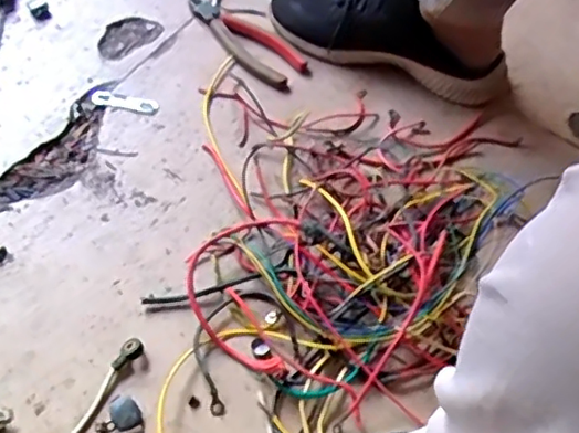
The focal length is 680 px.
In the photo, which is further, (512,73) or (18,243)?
(512,73)

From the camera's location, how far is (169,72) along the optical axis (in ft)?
2.315

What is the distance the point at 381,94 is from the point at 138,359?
0.367 meters

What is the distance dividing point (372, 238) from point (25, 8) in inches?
17.51

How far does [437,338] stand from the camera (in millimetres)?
567

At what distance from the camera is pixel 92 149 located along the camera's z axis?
25.43 inches

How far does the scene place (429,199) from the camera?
0.631 meters

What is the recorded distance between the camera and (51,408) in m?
0.513

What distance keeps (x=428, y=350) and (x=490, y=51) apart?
31.0 centimetres

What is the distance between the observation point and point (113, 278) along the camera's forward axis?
1.883 feet

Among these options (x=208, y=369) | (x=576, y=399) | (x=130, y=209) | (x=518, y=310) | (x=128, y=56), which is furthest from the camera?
(x=128, y=56)

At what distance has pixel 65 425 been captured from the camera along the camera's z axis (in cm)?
51.3

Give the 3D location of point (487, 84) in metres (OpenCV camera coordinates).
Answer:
(0.200, -0.133, 0.708)

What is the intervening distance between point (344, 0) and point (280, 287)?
30.9 cm

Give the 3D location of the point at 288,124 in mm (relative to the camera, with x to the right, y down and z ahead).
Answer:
(-1, -90, 674)

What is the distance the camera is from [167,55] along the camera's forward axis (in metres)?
0.717

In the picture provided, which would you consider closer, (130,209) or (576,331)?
(576,331)

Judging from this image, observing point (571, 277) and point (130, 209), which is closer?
point (571, 277)

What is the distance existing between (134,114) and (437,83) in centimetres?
30.8

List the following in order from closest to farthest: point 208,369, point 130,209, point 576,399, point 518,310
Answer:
point 576,399 → point 518,310 → point 208,369 → point 130,209

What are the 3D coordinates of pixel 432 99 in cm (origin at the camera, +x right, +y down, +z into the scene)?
(14.5, -11.8, 71.2)

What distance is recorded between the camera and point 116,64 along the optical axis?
700mm

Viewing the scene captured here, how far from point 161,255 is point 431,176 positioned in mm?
262
